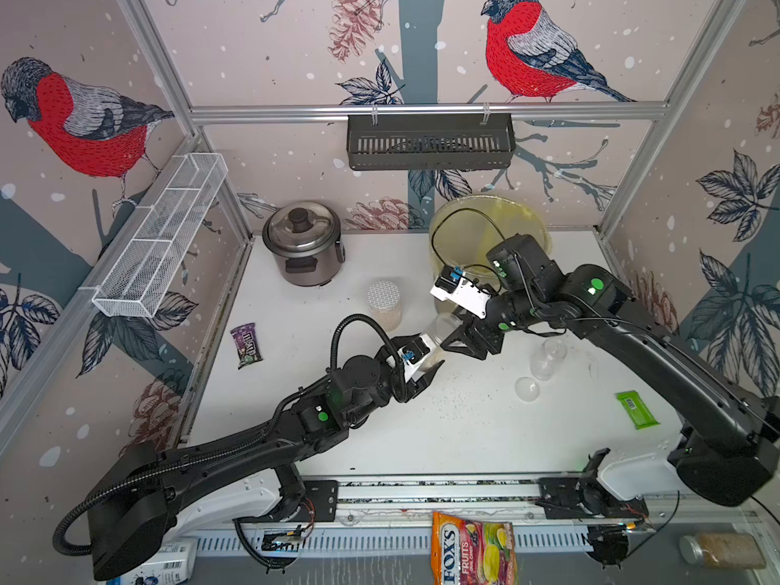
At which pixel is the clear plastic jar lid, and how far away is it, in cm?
(525, 388), 90.8 cm
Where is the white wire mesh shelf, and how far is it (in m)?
(199, 174), 0.947 m
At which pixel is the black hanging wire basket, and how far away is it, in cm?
(407, 141), 108.0 cm
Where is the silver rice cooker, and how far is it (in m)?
(303, 237), 0.987 m
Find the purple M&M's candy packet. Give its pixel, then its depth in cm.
(248, 352), 94.7 cm
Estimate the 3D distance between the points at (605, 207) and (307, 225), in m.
0.934
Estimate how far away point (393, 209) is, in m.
1.230
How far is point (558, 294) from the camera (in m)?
0.462
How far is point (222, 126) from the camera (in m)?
1.000
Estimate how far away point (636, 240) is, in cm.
112.9
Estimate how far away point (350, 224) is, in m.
1.269
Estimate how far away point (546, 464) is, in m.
0.804
